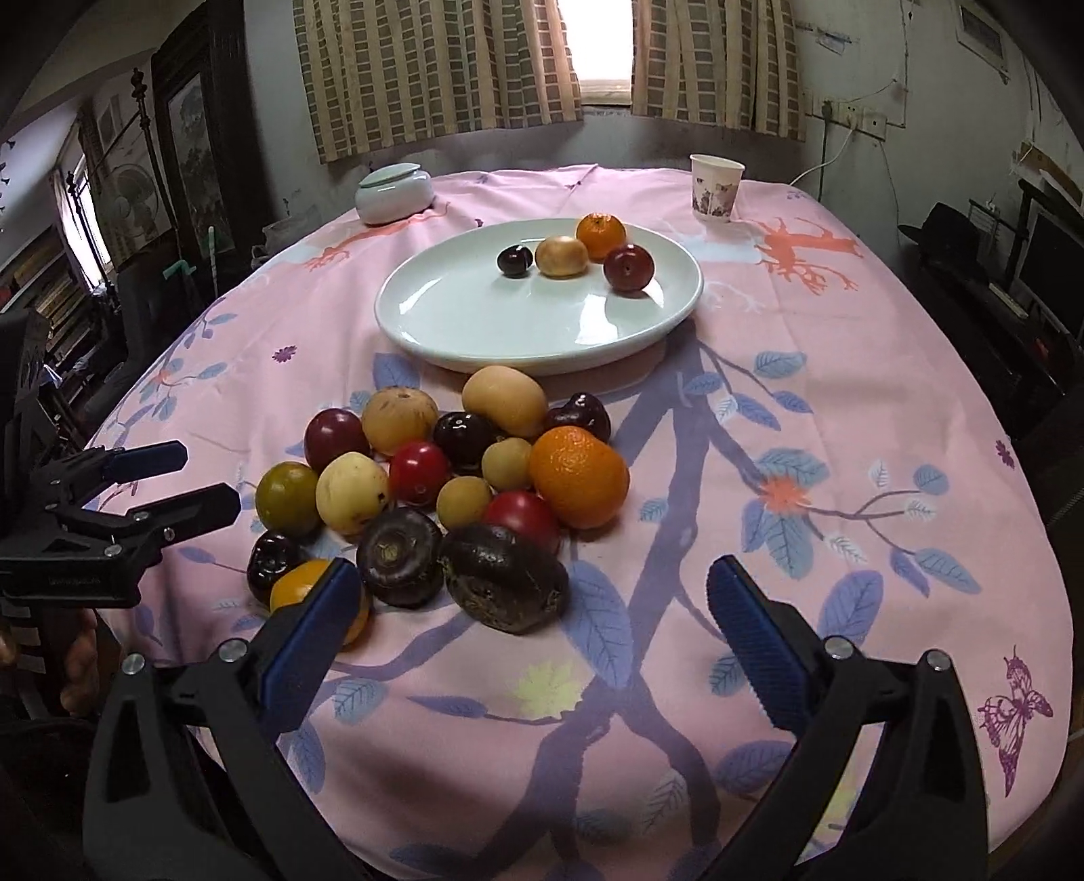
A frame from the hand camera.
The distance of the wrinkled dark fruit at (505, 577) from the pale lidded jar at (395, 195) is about 65.0 centimeters.
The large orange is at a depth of 16.2 centimeters.
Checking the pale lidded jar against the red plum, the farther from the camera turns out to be the pale lidded jar.
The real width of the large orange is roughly 4.6 centimeters.
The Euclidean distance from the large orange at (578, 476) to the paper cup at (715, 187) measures 46.5 centimeters.
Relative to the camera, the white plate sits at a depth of 29.7 centimeters.
